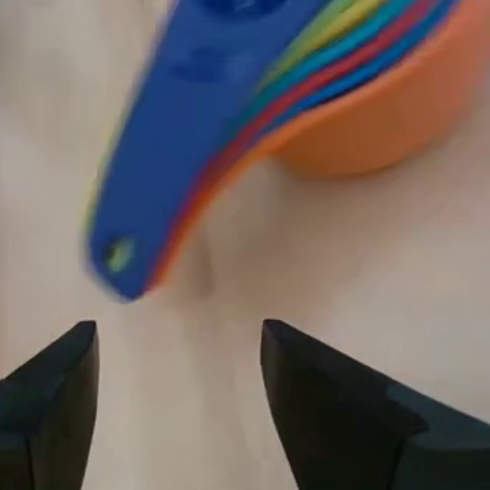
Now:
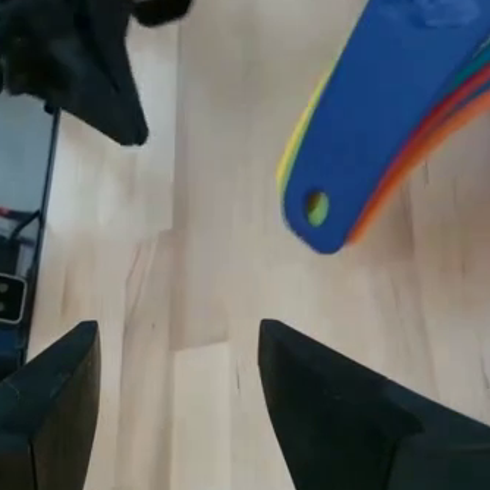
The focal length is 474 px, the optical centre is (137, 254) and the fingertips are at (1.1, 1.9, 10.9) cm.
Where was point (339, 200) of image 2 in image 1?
[143, 244]
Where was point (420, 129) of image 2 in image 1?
[206, 175]
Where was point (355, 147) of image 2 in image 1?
[152, 191]
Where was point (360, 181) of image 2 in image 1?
[157, 225]
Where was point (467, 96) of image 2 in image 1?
[245, 144]
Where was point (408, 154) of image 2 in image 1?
[198, 199]
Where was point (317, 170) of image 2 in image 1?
[119, 217]
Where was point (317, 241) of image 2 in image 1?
[121, 289]
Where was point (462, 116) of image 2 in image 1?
[242, 163]
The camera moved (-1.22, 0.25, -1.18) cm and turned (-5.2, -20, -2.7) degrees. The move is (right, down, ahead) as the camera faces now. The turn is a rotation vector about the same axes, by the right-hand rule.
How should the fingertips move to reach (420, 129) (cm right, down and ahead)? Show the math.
Match in image 1: (206, 175)
Lens distortion: small, but there's too little parallax to triangulate reliably
Depth by eye: about 11.9 cm
Right of the camera = (x - centre x) * depth / focal length = (420 - 137) * 11.9 / 474 = 7.1 cm
Down from the camera = (y - centre y) * depth / focal length = (129 - 254) * 11.9 / 474 = -3.1 cm
Offset = (right, down, depth) - fingertips = (7.1, -3.1, 11.9) - (1.1, 1.9, 10.9) = (6.0, -5.0, 1.0) cm
Would the fingertips close on that exact spot? no
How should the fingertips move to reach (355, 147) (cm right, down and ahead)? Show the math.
Match in image 1: (152, 191)
Lens distortion: small, but there's too little parallax to triangulate reliably
Depth by eye: about 13.0 cm
Right of the camera = (x - centre x) * depth / focal length = (355 - 137) * 13.0 / 474 = 6.0 cm
Down from the camera = (y - centre y) * depth / focal length = (147 - 254) * 13.0 / 474 = -2.9 cm
Offset = (right, down, depth) - fingertips = (6.0, -2.9, 13.0) - (1.1, 1.9, 10.9) = (4.9, -4.8, 2.1) cm
Would the fingertips close on that exact spot? no
